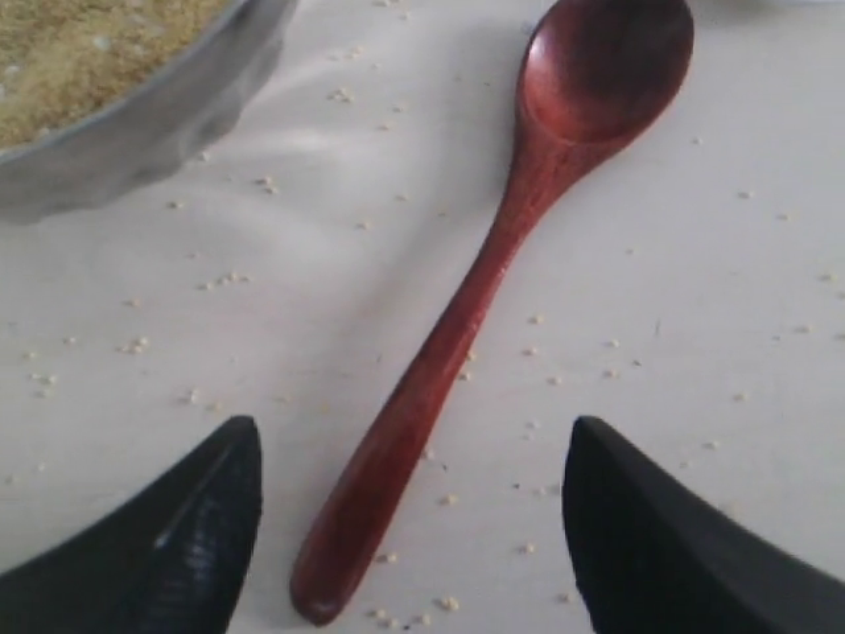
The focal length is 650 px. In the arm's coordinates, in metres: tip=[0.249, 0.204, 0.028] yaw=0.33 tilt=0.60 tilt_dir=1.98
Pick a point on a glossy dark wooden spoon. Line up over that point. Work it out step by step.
Glossy dark wooden spoon: pixel (605, 62)
Going straight down, the gripper lands at: (422, 458)
Gap right in the image ≈ 0.047 m
Gap up in the image ≈ 0.104 m
Image right, in the arm's axes = (cos(yaw), sin(yaw)) = (cos(0.33), sin(0.33)) = (0.946, 0.324)
Image up, in the arm's axes = (-sin(yaw), cos(yaw)) = (-0.324, 0.946)
Move = gap right × image right + gap up × image up = 0.047 × (0.946, 0.324) + 0.104 × (-0.324, 0.946) = (0.011, 0.114) m
New position = tip + move = (0.249, 0.204) + (0.011, 0.114) = (0.260, 0.318) m
Length of the move = √(0.011² + 0.114²) = 0.115 m
Lined up before the move (within 0.02 m)? 0.115 ≥ 0.02, so no
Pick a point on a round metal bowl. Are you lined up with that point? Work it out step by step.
Round metal bowl: pixel (141, 138)
Going straight down, the gripper lands at: (422, 458)
Gap right in the image ≈ -0.050 m
Gap up in the image ≈ 0.056 m
Image right, in the arm's axes = (cos(yaw), sin(yaw)) = (cos(0.33), sin(0.33)) = (0.946, 0.324)
Image up, in the arm's axes = (-sin(yaw), cos(yaw)) = (-0.324, 0.946)
Move = gap right × image right + gap up × image up = -0.050 × (0.946, 0.324) + 0.056 × (-0.324, 0.946) = (-0.065, 0.037) m
New position = tip + move = (0.249, 0.204) + (-0.065, 0.037) = (0.184, 0.241) m
Length of the move = √((-0.065)² + 0.037²) = 0.075 m
Lined up (within 0.02 m)? 0.075 ≥ 0.02, so no
